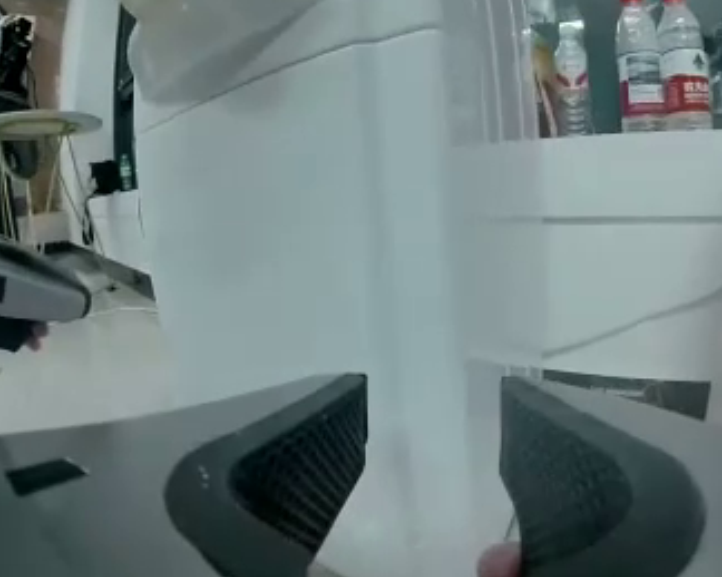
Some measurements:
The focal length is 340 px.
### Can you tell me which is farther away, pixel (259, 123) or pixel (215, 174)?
pixel (215, 174)

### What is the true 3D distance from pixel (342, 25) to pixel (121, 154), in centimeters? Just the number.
252.2

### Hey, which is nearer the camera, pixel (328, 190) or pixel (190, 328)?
pixel (328, 190)

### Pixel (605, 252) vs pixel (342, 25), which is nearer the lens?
pixel (342, 25)

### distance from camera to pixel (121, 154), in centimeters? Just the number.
194.4

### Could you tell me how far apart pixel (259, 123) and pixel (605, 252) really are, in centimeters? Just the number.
35.0

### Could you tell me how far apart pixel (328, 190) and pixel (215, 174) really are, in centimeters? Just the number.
9.0

